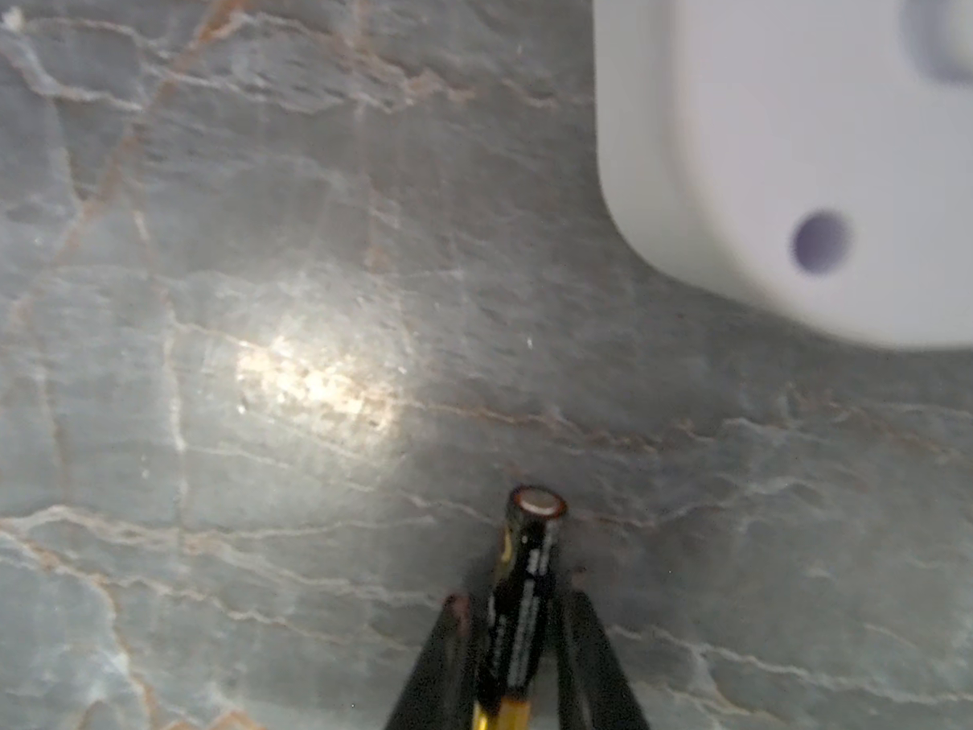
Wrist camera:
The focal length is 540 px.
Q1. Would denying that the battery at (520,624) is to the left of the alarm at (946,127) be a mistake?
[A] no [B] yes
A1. B

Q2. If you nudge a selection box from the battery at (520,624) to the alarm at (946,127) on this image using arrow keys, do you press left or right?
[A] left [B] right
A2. B

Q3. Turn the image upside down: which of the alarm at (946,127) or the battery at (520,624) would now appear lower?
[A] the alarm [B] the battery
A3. A

